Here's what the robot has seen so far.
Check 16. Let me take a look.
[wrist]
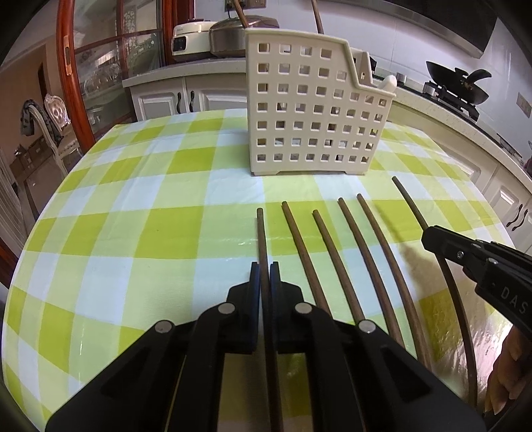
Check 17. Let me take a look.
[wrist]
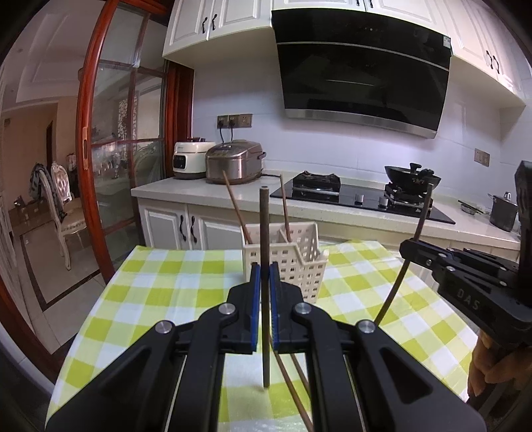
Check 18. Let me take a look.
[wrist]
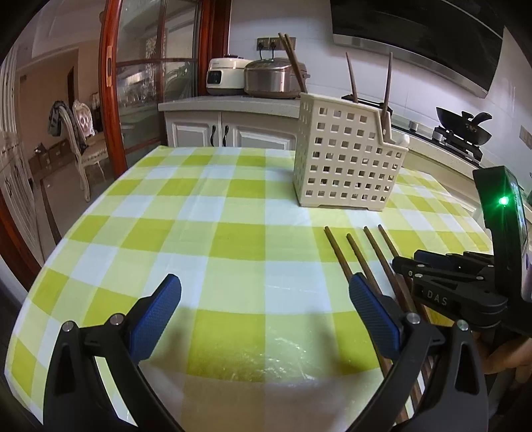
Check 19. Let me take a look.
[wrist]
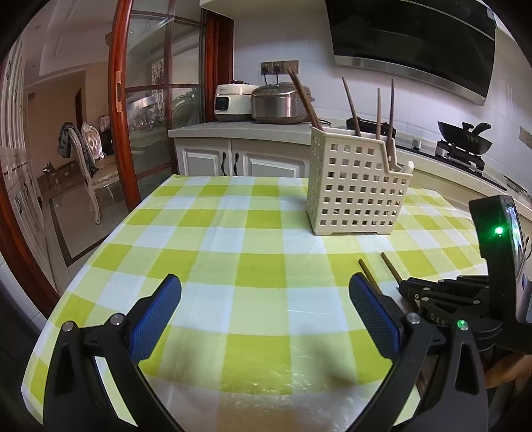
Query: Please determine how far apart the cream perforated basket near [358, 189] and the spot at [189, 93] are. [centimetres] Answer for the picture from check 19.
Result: About 134.7 centimeters apart.
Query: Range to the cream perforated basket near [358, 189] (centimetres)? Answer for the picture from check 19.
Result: It's roughly 25.4 centimeters from the lens.
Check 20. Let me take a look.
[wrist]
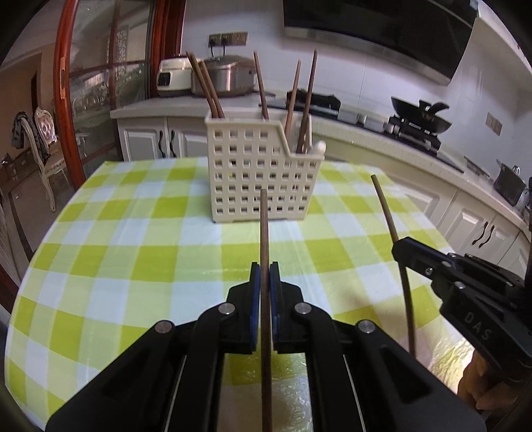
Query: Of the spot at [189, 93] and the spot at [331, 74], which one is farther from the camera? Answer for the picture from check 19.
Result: I think the spot at [189, 93].
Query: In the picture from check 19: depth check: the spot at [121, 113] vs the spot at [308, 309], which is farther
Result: The farther one is the spot at [121, 113].
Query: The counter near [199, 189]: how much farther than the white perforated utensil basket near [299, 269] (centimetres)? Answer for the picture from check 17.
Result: Around 55.6 centimeters, I think.
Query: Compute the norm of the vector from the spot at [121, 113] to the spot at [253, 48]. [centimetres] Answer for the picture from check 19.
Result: Roughly 94.2 centimeters in a straight line.
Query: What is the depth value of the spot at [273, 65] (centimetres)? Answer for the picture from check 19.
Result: About 104.1 centimeters.
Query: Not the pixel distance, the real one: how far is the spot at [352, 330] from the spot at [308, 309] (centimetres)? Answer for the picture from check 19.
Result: Around 5.1 centimeters, point to point.
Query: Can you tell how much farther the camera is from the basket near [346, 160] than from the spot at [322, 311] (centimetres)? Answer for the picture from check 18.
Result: Approximately 7.7 centimeters.
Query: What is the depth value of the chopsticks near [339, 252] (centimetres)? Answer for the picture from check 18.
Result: 20.7 centimeters from the camera.
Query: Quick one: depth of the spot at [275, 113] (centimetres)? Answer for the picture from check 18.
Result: The camera is 61.1 centimeters from the spot at [275, 113].
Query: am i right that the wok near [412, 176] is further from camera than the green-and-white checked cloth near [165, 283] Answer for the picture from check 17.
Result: yep
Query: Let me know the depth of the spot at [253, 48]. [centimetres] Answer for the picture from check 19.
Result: 102.8 centimeters, roughly.
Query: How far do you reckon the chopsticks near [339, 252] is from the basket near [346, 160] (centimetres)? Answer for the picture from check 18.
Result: Around 11.4 centimeters, point to point.
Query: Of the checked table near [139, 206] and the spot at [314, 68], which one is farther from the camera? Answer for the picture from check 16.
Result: Looks like the checked table near [139, 206].
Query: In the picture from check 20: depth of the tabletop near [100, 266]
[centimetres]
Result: Estimated at 20.0 centimeters.
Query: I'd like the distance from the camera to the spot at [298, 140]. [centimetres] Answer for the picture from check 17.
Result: About 116.8 centimeters from the camera.
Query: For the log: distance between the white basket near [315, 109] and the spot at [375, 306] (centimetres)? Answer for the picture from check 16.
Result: 17.0 centimeters or so.
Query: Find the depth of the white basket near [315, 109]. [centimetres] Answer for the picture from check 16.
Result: It's roughly 16.4 centimeters from the lens.
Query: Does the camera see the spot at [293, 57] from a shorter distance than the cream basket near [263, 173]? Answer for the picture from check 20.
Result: nope
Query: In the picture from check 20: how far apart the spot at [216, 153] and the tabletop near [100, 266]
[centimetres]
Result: Around 21.2 centimeters.
